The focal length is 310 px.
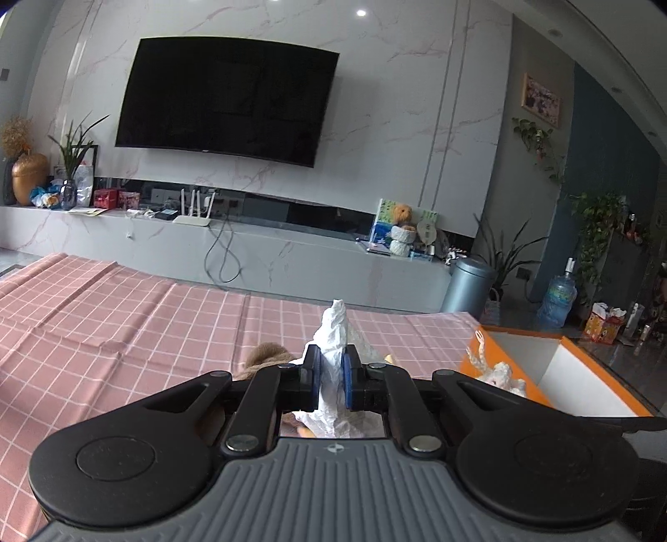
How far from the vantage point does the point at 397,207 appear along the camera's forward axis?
5.762ft

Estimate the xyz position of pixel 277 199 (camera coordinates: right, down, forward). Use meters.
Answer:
(-0.334, -0.451, 1.720)

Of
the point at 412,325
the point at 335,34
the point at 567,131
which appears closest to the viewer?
the point at 412,325

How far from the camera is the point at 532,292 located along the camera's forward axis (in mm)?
2233

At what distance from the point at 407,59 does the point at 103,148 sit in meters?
1.961

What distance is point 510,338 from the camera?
0.425 meters

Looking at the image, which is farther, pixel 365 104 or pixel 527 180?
pixel 527 180

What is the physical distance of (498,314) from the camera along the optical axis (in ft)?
5.767

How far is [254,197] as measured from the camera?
169.4 cm

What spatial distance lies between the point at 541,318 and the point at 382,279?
1.551m

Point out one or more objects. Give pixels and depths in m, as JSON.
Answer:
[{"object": "crumpled white tissue", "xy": [331, 363], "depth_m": 0.125}, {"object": "counter", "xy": [125, 325], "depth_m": 0.408}, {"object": "brown rolled cloth", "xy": [267, 354], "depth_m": 0.369}]

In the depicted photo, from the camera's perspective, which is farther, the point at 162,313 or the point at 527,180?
the point at 527,180

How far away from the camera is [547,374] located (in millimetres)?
455

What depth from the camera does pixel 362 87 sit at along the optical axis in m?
1.553

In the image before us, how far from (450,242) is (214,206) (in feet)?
4.900

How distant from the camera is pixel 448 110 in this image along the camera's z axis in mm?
1656

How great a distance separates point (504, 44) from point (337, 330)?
2500 millimetres

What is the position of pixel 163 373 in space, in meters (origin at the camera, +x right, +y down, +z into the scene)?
(-0.222, 0.123, 0.345)
